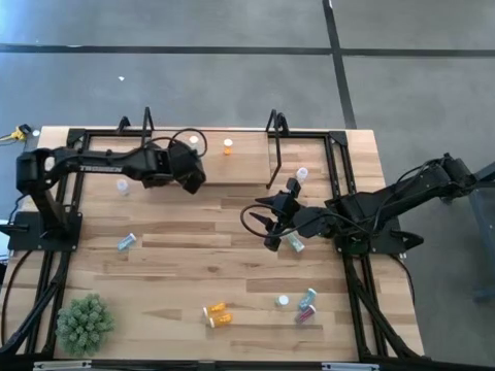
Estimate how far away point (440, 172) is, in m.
0.676
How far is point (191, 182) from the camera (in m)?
0.927
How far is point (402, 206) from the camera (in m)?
0.818
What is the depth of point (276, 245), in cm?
77.3
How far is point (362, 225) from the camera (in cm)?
69.3
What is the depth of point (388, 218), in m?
0.852
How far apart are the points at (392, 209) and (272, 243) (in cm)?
34.2
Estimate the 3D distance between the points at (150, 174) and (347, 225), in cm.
44.8
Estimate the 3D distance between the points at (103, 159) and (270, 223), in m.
0.418
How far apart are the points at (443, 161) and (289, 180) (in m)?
0.327
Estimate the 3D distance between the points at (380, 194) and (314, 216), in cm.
16.3
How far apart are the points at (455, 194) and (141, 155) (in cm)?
69.2
